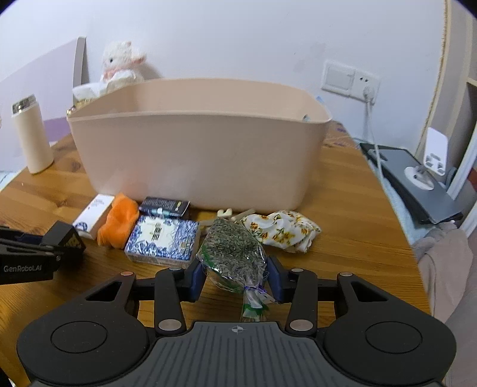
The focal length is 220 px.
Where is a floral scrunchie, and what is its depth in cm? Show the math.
Position in the image: (280, 228)
Edge pixels: (244, 217), (314, 239)
Size in pixels = sqrt((314 - 244)^2 + (239 - 217)^2) = 73 px
Actual size: about 7.5 cm
Distance = focal length * actual size / size in pixels = 220 * 7.5 / 73 = 22.6 cm
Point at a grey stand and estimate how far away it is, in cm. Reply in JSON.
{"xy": [417, 182], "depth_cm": 42.6}
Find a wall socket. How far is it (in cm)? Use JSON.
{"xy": [350, 79], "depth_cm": 49.3}
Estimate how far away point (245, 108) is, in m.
0.348
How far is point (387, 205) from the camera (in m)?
0.291
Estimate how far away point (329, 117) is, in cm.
19.0
